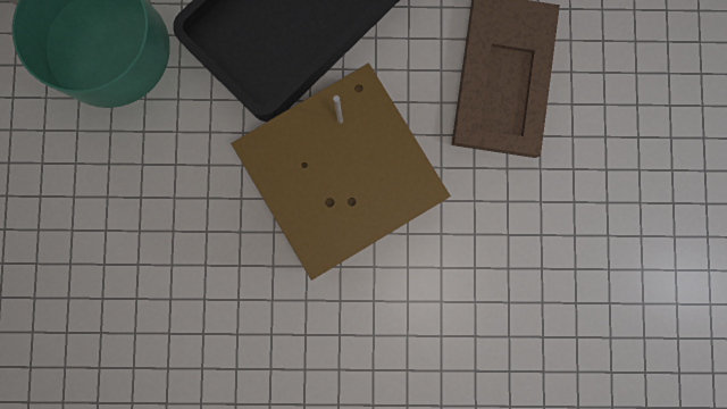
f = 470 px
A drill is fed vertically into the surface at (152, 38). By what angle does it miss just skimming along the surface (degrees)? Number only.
0
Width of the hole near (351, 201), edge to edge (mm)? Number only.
7
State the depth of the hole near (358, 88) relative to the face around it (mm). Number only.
5
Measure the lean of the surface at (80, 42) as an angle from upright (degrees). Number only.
90
